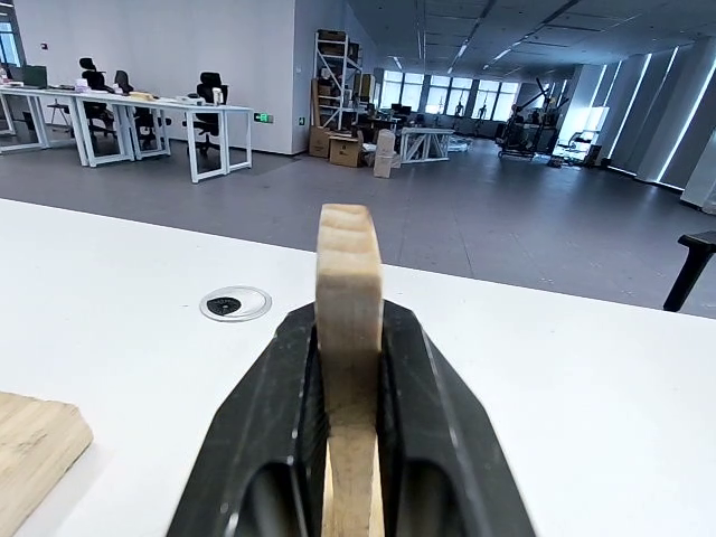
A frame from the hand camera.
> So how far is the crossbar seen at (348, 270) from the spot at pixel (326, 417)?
about 3.5 cm
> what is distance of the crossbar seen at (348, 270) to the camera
about 6.3 cm
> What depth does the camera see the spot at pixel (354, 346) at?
about 6.7 cm
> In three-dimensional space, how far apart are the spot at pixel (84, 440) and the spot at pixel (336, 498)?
about 11.7 cm
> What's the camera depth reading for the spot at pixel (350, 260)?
about 6.5 cm
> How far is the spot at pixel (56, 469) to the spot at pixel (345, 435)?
about 13.0 cm
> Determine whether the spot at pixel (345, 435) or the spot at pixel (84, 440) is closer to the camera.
the spot at pixel (345, 435)
